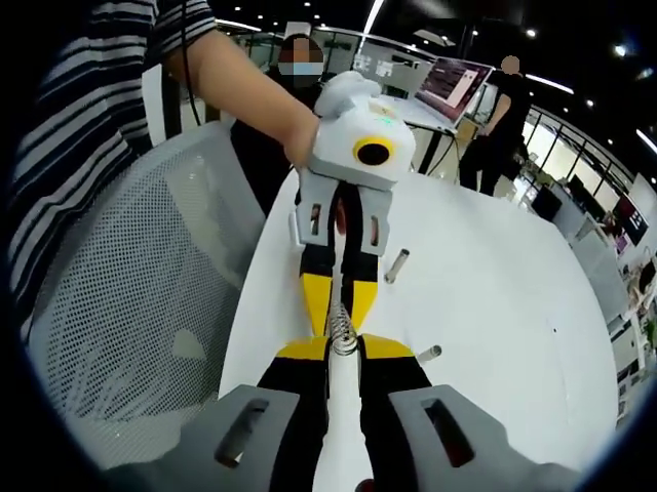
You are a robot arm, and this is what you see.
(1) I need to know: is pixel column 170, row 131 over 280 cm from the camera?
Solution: Nope
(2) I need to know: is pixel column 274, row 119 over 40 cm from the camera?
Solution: Nope
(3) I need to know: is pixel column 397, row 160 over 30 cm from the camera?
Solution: Nope
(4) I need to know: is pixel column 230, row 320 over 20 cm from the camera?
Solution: Yep
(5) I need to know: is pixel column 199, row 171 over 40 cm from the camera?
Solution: Nope
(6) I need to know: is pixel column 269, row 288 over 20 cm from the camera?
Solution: Yep
